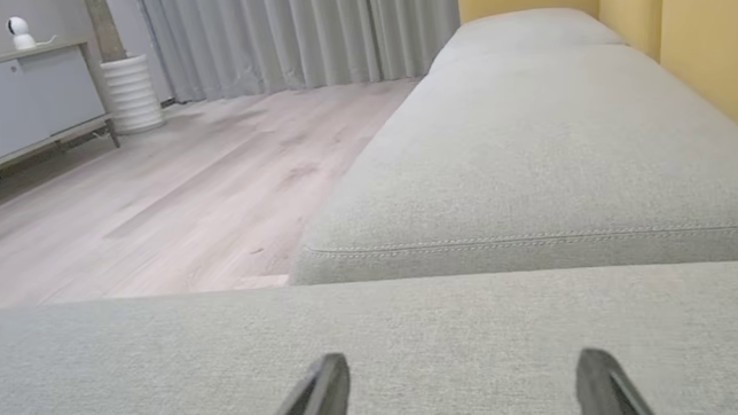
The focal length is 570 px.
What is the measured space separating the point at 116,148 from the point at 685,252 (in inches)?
120.49

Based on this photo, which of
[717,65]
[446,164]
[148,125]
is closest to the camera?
[446,164]

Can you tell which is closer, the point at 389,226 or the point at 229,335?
the point at 229,335

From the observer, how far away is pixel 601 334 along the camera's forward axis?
287 millimetres

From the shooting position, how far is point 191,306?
433 mm

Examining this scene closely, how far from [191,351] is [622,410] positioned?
1.025 feet

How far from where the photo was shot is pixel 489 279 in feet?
1.304

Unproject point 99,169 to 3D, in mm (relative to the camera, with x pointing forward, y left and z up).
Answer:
(2733, 1165, 149)

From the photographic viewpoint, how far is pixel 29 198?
8.081 ft

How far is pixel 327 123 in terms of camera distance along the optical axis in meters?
2.876

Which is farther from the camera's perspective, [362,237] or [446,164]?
[446,164]

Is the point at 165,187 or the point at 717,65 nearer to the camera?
the point at 717,65

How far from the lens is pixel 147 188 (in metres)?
2.299

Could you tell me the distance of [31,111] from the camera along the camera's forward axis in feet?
8.609

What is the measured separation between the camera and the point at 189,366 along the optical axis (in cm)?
33.3

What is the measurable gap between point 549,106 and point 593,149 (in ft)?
0.739

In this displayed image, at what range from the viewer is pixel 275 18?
3.867 metres

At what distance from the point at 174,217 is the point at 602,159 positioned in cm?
155.0

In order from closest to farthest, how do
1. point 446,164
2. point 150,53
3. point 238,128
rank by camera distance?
point 446,164, point 238,128, point 150,53

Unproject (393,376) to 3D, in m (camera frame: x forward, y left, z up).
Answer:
(0.281, -0.012, -0.086)

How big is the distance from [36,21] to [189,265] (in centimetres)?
232.7

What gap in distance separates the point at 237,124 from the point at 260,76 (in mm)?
942

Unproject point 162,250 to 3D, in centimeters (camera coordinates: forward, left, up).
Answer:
(165.5, 56.2, -12.5)
